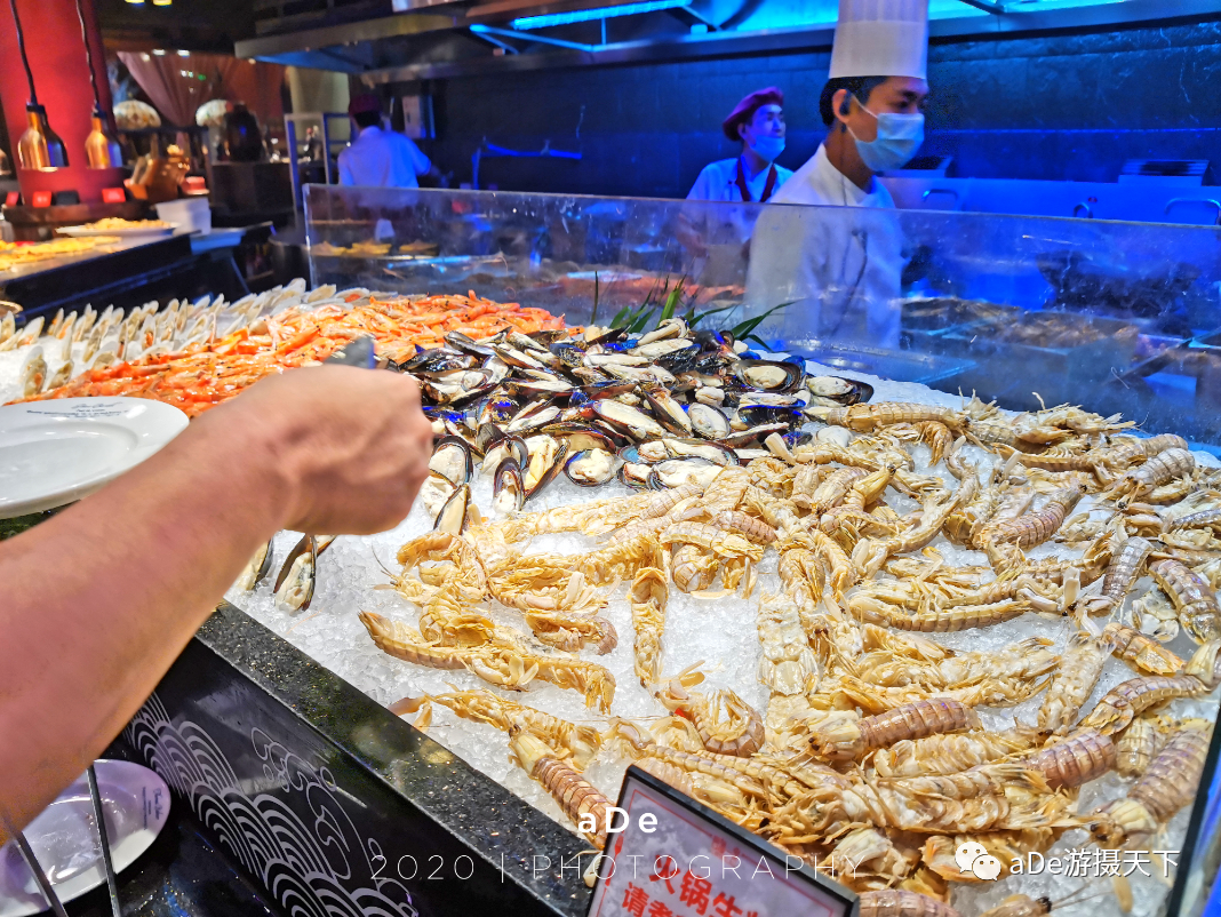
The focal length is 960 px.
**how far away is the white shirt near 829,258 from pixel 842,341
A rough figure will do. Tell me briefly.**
Measured point to point, pixel 842,341 and the white shirt near 829,258 are 23 centimeters apart.

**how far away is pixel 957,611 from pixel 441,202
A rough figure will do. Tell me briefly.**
Measured point to point, pixel 441,202 and pixel 957,611 are 241 centimeters apart.

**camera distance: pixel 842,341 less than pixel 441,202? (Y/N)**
Y

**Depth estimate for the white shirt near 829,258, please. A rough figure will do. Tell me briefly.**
The white shirt near 829,258 sits 251 centimeters from the camera.

